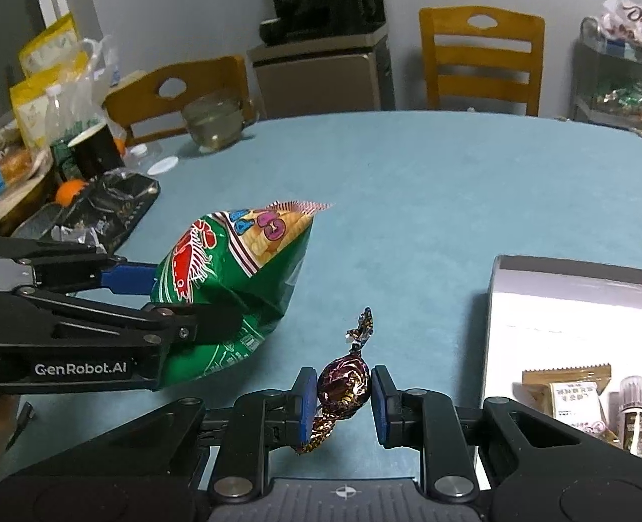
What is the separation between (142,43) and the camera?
1.426 metres

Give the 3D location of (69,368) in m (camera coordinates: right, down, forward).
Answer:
(-0.084, 0.033, 0.098)

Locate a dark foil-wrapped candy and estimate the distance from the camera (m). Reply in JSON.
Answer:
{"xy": [344, 387], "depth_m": 0.130}

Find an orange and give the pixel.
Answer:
(69, 191)

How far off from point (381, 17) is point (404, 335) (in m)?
1.271

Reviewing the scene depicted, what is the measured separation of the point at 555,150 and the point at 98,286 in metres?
0.536

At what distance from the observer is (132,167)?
0.635 meters

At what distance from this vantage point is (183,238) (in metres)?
0.189

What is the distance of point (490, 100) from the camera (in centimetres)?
118.0

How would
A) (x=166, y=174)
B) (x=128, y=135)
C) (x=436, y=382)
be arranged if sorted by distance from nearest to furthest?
1. (x=436, y=382)
2. (x=166, y=174)
3. (x=128, y=135)

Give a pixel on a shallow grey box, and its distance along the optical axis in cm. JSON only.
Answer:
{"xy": [588, 277], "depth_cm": 22.7}

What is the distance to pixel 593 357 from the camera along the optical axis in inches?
7.95

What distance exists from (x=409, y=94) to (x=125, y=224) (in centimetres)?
126.4

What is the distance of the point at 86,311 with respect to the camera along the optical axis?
0.120 metres

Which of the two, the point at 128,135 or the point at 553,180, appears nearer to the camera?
the point at 553,180

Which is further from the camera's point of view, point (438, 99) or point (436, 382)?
point (438, 99)

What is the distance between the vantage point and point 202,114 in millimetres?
563

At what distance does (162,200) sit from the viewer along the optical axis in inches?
19.94

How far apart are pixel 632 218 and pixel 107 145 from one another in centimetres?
77.6

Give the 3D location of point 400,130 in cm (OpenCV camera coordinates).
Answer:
(11.7, -19.7, 52.6)
